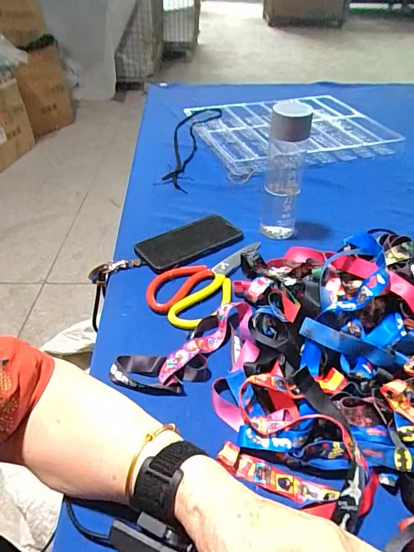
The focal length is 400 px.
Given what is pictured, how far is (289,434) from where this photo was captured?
0.367 metres

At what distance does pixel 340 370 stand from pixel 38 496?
0.630 metres

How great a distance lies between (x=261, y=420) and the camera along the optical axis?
389mm

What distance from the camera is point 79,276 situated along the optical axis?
67.47 inches

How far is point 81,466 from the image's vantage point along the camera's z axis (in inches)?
12.81

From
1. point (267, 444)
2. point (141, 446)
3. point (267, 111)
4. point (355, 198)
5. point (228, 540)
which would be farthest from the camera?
point (267, 111)

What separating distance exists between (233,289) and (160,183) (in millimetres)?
357

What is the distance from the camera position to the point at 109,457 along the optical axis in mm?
313

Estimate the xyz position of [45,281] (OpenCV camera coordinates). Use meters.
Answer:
(-0.661, 0.024, 1.658)

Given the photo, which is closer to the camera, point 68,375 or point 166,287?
point 68,375

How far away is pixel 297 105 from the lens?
0.556 metres

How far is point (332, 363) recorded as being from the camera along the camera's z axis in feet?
1.430

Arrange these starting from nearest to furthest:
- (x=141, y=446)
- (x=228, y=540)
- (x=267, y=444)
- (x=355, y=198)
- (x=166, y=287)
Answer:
(x=228, y=540) < (x=141, y=446) < (x=267, y=444) < (x=166, y=287) < (x=355, y=198)

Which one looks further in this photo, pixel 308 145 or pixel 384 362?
pixel 308 145

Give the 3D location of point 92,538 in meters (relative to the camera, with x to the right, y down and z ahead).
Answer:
(-0.093, 0.213, 0.328)

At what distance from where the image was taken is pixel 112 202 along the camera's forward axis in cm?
213.4

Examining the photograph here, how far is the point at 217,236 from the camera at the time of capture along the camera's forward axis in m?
0.651

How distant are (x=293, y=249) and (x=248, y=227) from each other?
0.496 ft

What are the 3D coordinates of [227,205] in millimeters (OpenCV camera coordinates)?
(36, -123, 711)

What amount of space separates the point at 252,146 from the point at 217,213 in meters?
0.352

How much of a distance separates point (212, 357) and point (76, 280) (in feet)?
4.369

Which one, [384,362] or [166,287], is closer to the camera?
[384,362]

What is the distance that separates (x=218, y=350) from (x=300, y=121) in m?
0.324
